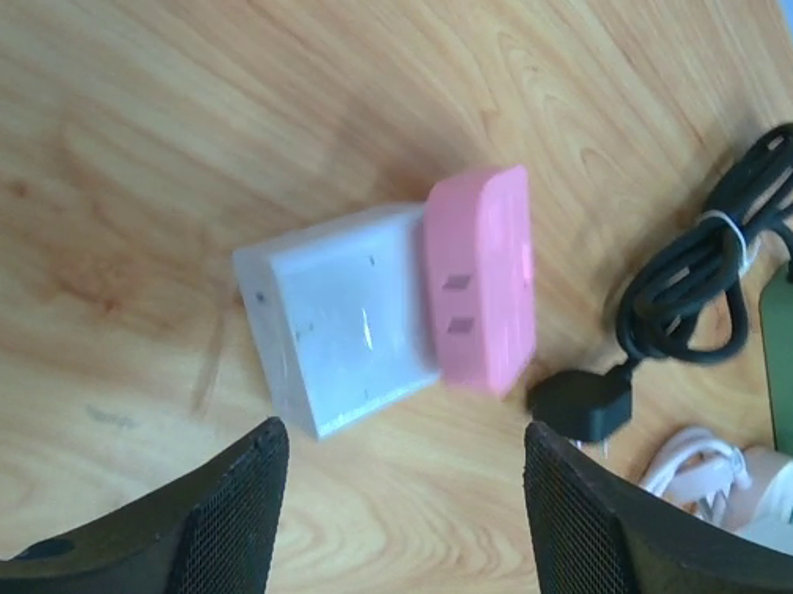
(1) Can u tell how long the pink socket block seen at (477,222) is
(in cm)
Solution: about 6.4 centimetres
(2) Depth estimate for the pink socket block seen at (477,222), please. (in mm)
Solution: about 165 millimetres
